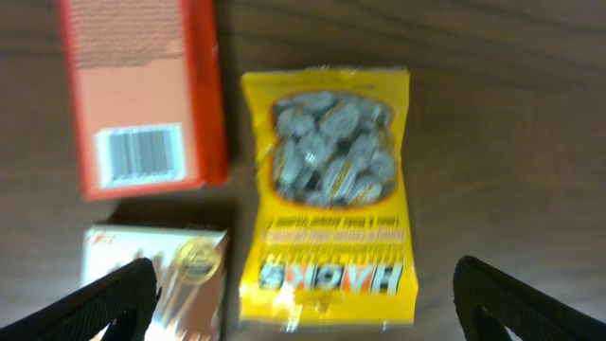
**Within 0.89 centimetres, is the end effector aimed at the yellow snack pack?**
no

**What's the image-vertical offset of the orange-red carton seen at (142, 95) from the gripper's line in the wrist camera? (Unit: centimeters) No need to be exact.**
4 centimetres up

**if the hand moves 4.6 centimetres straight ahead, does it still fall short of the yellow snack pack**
yes

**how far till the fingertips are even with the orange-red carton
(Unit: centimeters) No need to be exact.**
approximately 9 centimetres

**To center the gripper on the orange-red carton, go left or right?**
left

